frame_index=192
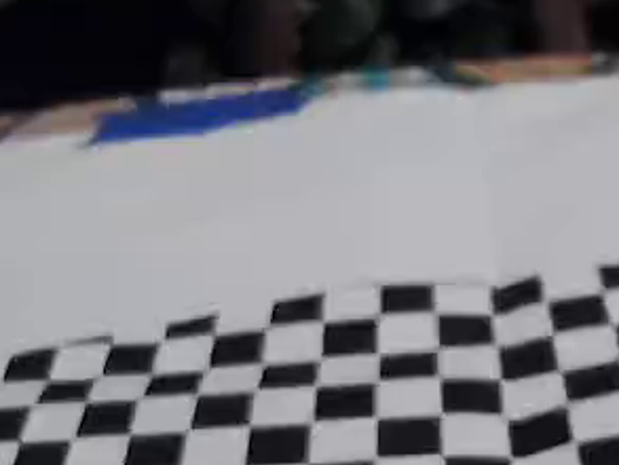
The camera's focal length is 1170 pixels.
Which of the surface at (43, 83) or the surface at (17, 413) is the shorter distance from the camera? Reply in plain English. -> The surface at (17, 413) is closer.
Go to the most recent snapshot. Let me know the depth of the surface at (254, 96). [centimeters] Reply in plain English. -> Depth: 63.9 cm.
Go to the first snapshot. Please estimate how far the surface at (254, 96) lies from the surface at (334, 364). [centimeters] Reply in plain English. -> Looks like 27.6 cm.
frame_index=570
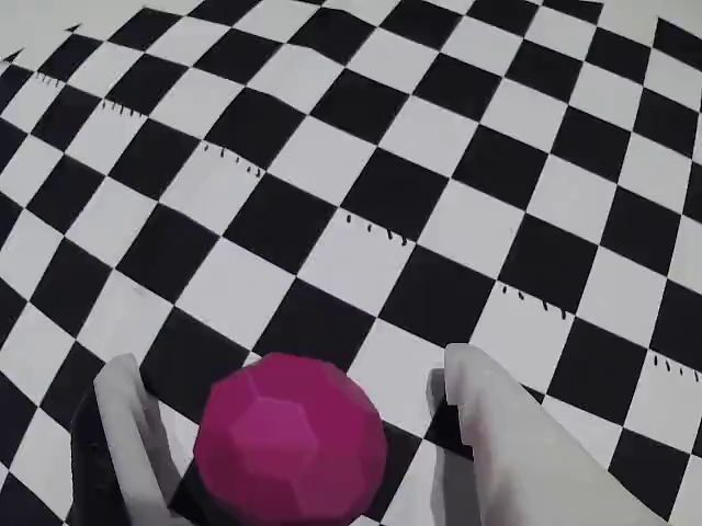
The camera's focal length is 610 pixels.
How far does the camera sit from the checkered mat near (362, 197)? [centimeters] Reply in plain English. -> 14.2 cm, roughly.
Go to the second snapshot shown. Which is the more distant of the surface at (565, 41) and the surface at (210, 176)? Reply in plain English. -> The surface at (565, 41) is deeper.
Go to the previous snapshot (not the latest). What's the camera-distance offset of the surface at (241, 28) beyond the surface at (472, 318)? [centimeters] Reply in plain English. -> My estimate is 65.0 cm.
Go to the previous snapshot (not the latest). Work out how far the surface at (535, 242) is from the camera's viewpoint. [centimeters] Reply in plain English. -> Depth: 45.2 cm.
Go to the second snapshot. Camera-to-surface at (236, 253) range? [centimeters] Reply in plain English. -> Somewhere near 13.3 cm.
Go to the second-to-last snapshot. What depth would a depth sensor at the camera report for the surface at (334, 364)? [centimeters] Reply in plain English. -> I'd estimate 39.4 cm.
